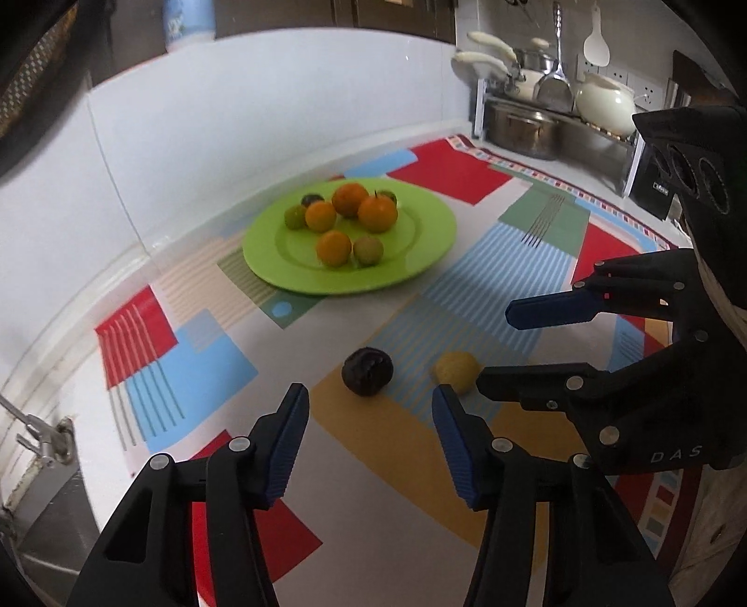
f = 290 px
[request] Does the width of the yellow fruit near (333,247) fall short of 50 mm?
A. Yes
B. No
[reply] A
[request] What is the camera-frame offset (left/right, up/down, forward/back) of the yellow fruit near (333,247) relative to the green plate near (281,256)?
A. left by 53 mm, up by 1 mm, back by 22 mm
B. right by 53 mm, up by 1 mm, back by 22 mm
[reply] B
